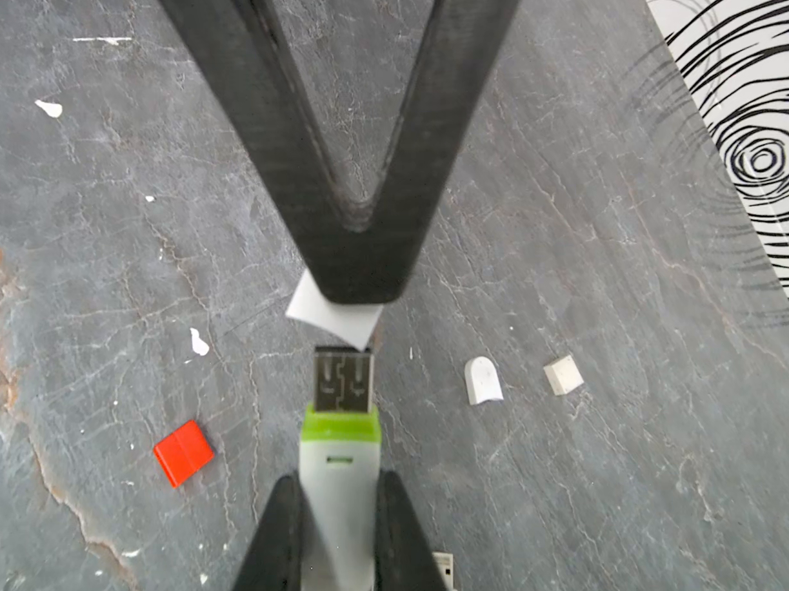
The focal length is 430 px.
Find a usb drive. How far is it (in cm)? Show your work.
Position in the image: (338, 455)
Opposite edges: (299, 475), (377, 479)
Apparent size = √((377 - 299)² + (479 - 475)²) = 78 px
True size ≈ 1.6 cm
Distance from the camera = focal length · true size / apparent size = 430 · 1.6 / 78 = 8.8 cm
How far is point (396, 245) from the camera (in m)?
0.07
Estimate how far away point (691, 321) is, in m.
0.33
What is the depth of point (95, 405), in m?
0.16
